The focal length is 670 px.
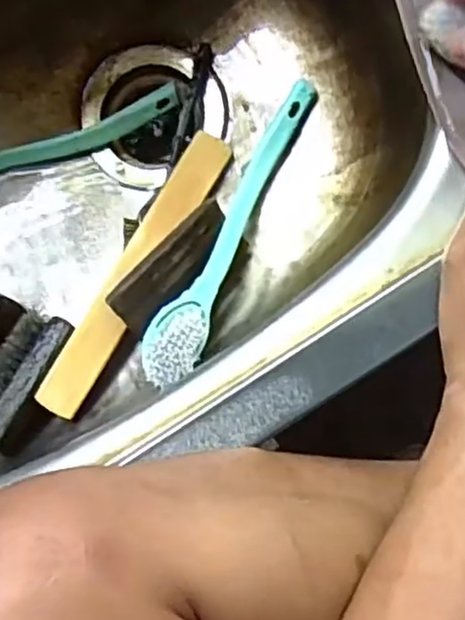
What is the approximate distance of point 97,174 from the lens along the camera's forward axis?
20.28 inches

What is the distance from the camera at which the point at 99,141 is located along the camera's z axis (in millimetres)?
515

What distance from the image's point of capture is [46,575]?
0.720 ft

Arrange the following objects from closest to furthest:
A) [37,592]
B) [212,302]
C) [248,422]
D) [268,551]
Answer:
[37,592] < [268,551] < [248,422] < [212,302]

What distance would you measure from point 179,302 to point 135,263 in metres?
0.04

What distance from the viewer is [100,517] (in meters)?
0.25

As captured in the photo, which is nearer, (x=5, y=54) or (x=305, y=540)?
(x=305, y=540)

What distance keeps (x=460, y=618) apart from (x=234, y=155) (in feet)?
1.15

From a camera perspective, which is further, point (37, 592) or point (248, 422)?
point (248, 422)

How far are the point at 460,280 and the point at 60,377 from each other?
275 mm

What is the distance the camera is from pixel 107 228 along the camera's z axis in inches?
20.09

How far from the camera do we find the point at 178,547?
0.851 ft

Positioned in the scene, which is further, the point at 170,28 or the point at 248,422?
the point at 170,28

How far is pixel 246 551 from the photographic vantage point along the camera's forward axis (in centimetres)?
27.7

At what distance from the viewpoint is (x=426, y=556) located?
0.946 ft

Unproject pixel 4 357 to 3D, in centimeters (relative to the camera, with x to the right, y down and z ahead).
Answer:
(-16.1, 3.3, 46.9)

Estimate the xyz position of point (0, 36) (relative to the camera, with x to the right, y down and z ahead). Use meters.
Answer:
(-0.181, -0.213, 0.530)

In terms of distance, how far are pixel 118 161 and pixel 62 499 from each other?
1.085 ft

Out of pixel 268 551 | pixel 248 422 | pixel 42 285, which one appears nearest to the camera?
pixel 268 551

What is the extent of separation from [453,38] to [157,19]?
261mm

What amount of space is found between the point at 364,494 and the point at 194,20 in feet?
1.22

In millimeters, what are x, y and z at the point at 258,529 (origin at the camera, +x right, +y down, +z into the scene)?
(11, 94, 284)

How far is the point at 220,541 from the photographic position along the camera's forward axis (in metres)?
0.27
